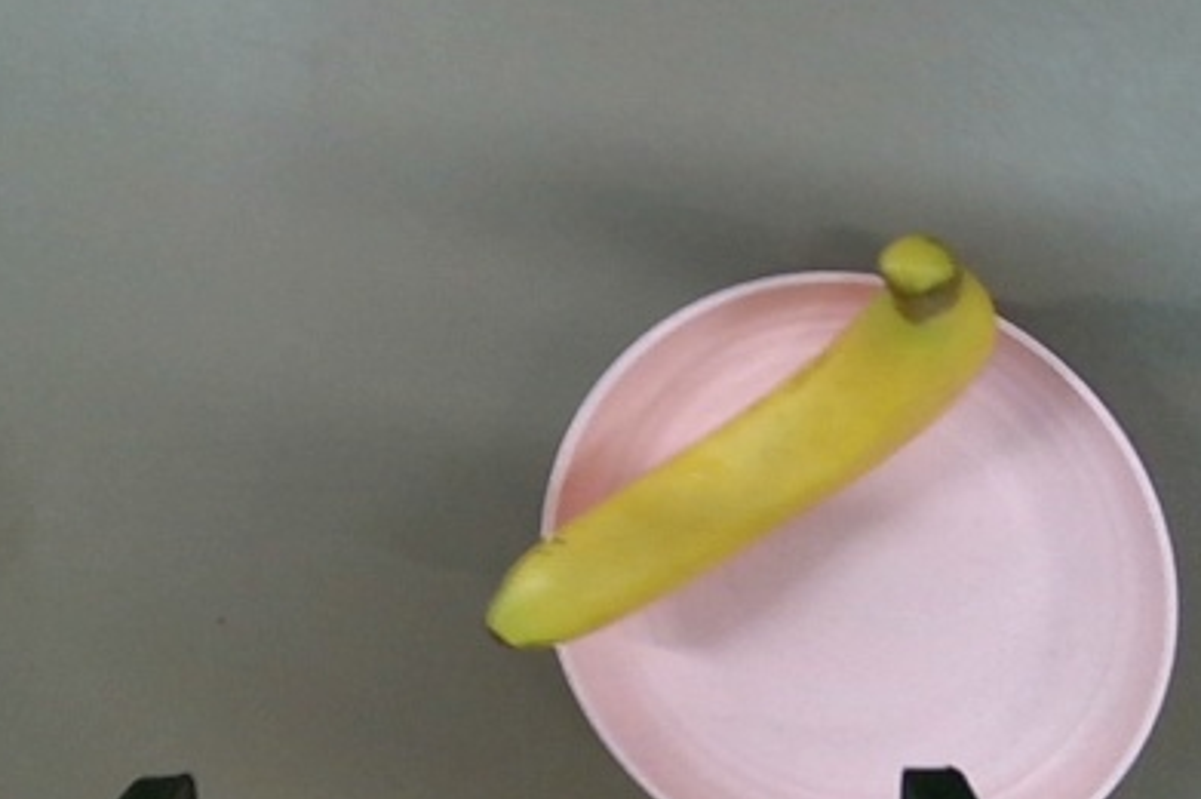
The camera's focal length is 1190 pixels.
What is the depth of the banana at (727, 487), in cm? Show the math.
Physical size ≈ 17.2 cm
Opposite edges: (538, 648), (975, 279)
Size in the image = sqrt((975 - 538)^2 + (648 - 279)^2) = 572 px
Distance = focal length * physical size / size in the image = 1190 * 17.2 / 572 = 35.8 cm
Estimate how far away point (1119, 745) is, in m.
0.35
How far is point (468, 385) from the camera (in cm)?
43.6
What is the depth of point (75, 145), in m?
0.49
